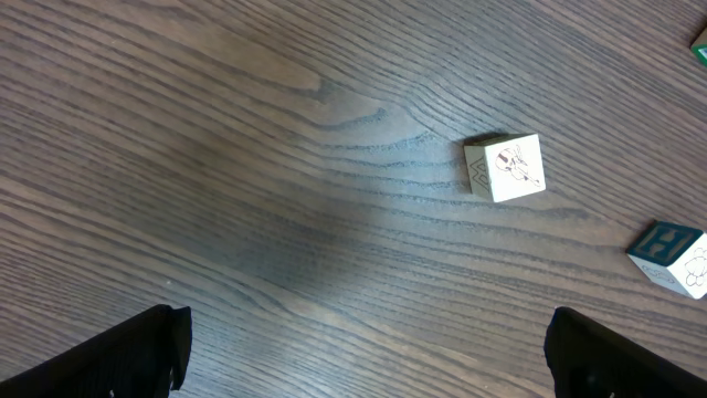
Report the cube at pixel (504, 158)'s offset above or below the gripper's aim line in the gripper frame. (Unit: cm) Reply in plain English.

Roughly 0.9 centimeters up.

how far ahead along the gripper direction is the cube at pixel (504, 158)
(Unit: cm) Reply in plain English.

Approx. 10.7 centimeters.

hmm, the cube at pixel (504, 158)... left of my hand or right? Reply in plain English.

Right.

